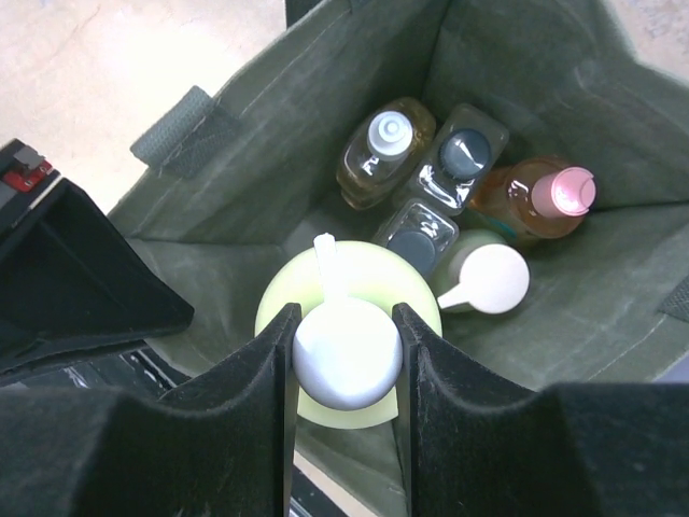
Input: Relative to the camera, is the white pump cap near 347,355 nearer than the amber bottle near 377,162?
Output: yep
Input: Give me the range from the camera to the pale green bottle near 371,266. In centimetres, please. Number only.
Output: 16.0
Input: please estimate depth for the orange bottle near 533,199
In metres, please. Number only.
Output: 0.294
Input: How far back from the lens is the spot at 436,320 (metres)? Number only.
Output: 0.169
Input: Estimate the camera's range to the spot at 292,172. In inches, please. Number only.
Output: 12.6
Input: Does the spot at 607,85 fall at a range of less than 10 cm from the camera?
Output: nope
